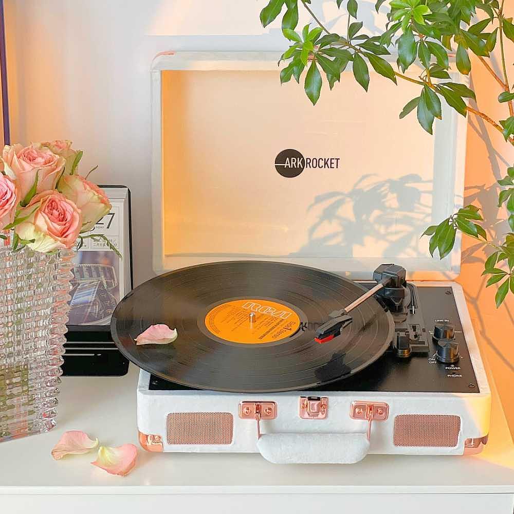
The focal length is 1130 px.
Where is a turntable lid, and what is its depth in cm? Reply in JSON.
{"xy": [332, 185], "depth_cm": 135.7}
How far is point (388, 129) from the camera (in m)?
1.340
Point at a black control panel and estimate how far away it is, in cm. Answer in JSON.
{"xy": [411, 349], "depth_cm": 115.2}
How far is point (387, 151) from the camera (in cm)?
134.7
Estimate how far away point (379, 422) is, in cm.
108.1
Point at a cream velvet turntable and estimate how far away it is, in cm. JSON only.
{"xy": [299, 274], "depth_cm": 125.8}
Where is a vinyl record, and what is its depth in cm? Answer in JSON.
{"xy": [251, 327], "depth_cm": 116.1}
